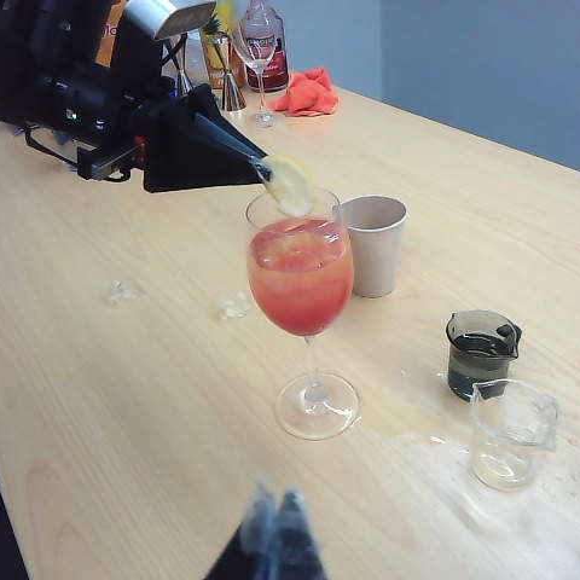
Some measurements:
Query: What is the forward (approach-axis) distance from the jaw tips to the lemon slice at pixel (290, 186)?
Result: About 0.304 m, forward only.
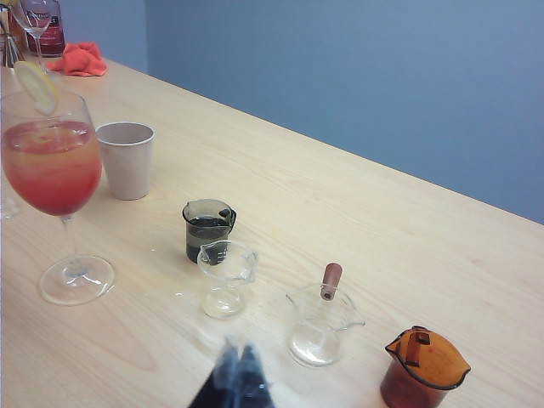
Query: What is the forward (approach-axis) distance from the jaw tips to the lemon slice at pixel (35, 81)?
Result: About 0.268 m, forward only.
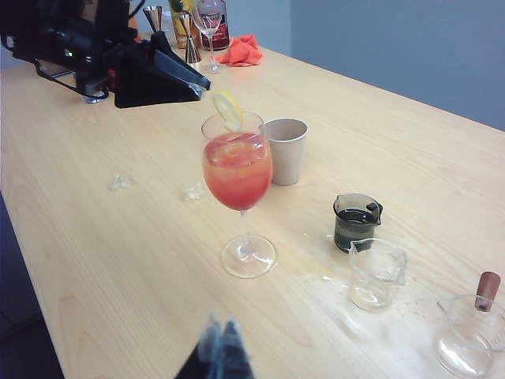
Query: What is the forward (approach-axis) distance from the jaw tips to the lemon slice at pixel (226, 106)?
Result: About 0.308 m, forward only.
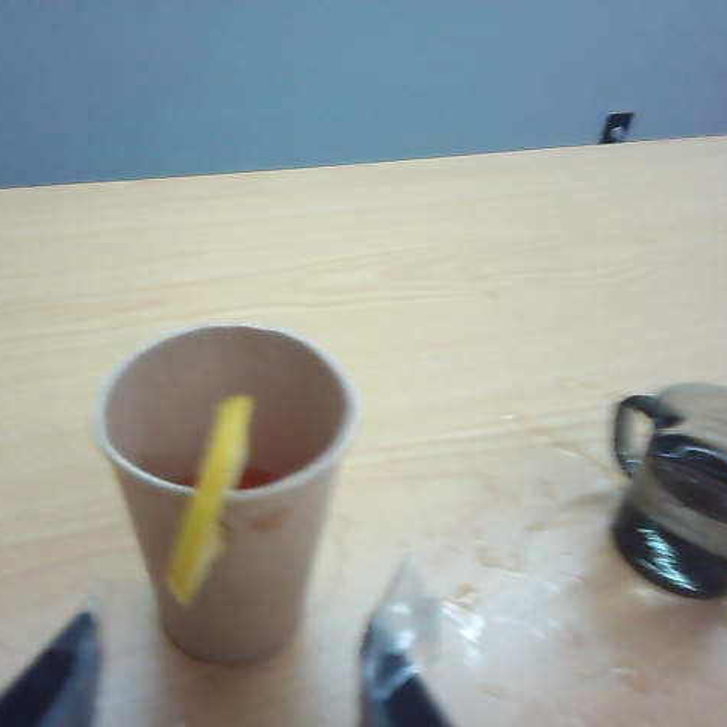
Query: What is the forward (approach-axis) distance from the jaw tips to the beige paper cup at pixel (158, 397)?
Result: About 0.122 m, forward only.
